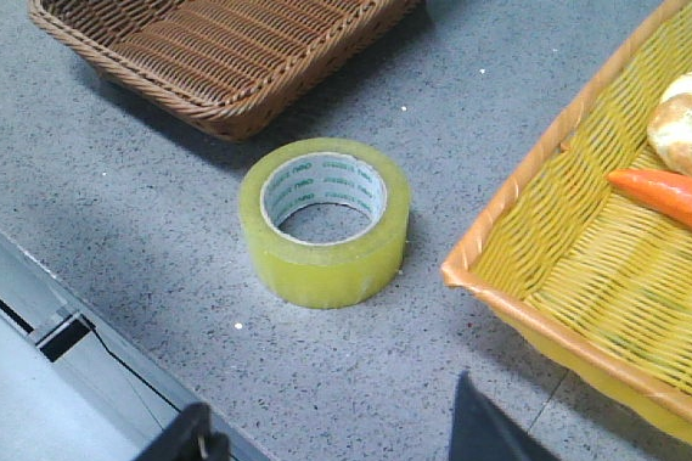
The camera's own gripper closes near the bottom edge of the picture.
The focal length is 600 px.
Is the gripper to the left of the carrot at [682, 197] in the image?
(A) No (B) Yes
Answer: B
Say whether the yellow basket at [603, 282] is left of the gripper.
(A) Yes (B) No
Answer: B
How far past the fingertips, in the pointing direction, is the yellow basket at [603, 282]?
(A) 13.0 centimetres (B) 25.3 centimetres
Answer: B
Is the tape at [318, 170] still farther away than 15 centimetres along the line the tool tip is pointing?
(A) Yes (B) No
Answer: A
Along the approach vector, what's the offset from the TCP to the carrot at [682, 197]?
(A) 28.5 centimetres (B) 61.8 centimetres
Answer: A
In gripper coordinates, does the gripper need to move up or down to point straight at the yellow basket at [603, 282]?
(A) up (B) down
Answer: B
